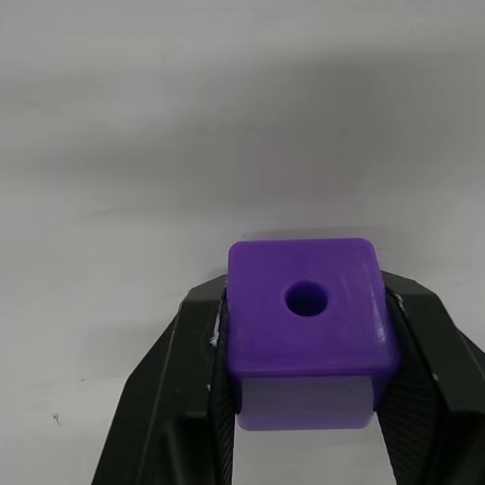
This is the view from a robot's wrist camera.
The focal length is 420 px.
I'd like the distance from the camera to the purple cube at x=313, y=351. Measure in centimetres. 7.1
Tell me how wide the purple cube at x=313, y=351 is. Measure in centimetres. 2.8
